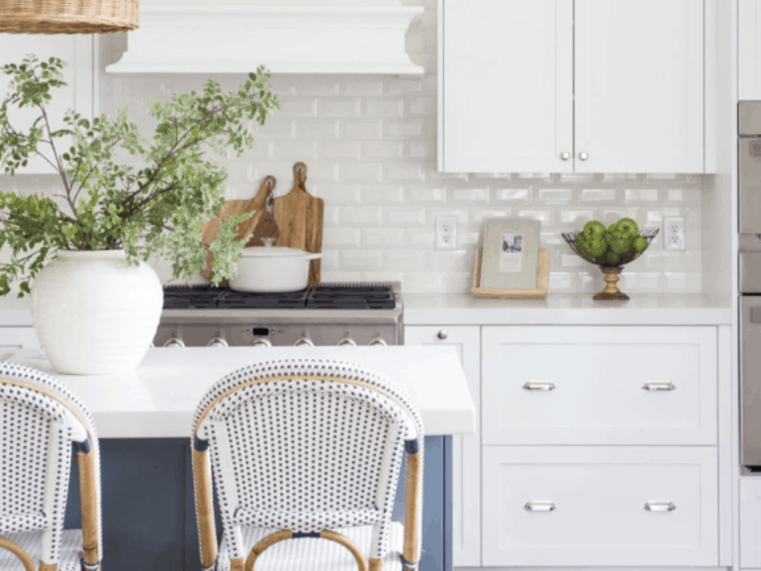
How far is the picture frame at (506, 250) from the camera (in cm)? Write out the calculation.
Edge pixels: (509, 218), (509, 290)
Real span ≈ 26.0 cm
Span in pixels = 290 - 218 = 72 px
Focal length ≈ 1260 px
Depth = focal length * real span / span in pixels = 1260 * 26.0 / 72 = 455.0 cm
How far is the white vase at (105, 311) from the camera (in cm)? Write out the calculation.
Edge pixels: (31, 311), (161, 311)
Real span ≈ 28.1 cm
Span in pixels = 161 - 31 = 130 px
Depth = focal length * real span / span in pixels = 1260 * 28.1 / 130 = 272.4 cm
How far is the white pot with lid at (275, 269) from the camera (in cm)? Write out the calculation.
Edge pixels: (235, 266), (318, 266)
Real span ≈ 27.7 cm
Span in pixels = 318 - 235 = 83 px
Depth = focal length * real span / span in pixels = 1260 * 27.7 / 83 = 420.5 cm
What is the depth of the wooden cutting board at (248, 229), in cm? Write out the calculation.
Edge pixels: (273, 177), (208, 281)
Real span ≈ 44.9 cm
Span in pixels = sqrt((273 - 208)^2 + (281 - 177)^2) = 123 px
Depth = focal length * real span / span in pixels = 1260 * 44.9 / 123 = 460.0 cm
